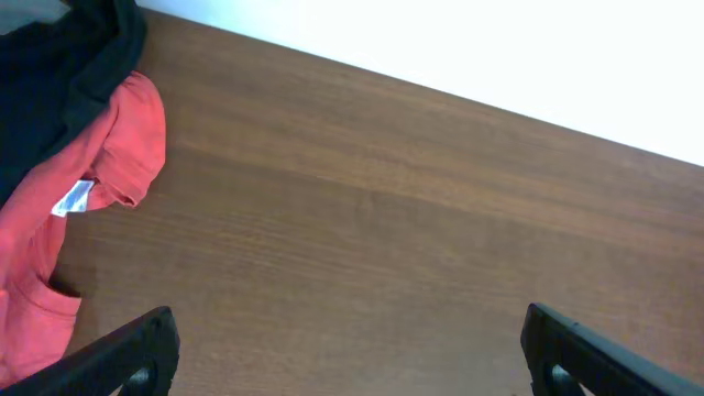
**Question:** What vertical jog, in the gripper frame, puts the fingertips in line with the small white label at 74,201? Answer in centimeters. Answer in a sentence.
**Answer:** Move the gripper 6.9 centimetres down.

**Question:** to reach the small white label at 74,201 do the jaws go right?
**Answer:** No

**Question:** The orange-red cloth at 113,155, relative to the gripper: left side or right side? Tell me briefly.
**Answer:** Left, that's it.

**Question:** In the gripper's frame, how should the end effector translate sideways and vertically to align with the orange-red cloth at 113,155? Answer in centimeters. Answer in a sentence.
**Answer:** The gripper should go 21.1 centimetres left and 3.1 centimetres down.

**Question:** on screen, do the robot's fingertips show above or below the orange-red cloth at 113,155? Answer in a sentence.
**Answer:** The robot's fingertips appear below the orange-red cloth at 113,155 in the 2D image.

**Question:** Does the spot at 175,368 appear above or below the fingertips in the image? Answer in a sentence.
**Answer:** The spot at 175,368 appears below the fingertips in the image.

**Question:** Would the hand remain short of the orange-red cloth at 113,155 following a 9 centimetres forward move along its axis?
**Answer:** Yes

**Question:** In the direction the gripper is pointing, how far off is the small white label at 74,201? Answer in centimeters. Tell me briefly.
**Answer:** Roughly 21.0 centimetres.

